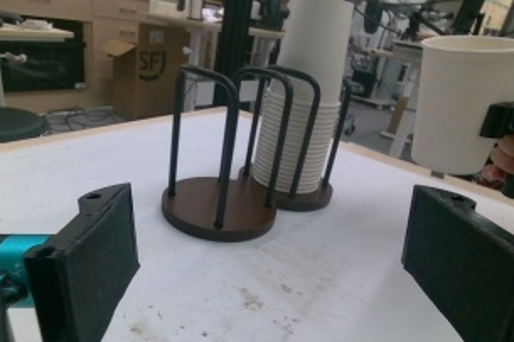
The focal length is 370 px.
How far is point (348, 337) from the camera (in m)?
0.231
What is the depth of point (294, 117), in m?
0.349
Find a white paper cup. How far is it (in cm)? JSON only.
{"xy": [477, 68], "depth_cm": 23.6}
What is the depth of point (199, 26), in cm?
224.6
